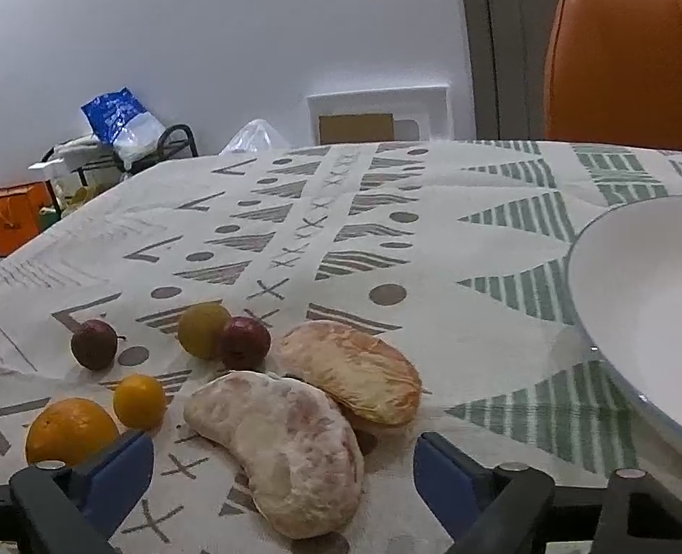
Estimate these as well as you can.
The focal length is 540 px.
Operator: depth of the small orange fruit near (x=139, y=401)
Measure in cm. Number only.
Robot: 21.3
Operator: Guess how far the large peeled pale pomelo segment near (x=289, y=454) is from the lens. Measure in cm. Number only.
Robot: 18.0
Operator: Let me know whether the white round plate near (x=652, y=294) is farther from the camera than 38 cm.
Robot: nope
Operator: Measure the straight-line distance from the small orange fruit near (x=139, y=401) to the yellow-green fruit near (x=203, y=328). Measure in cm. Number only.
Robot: 5.0
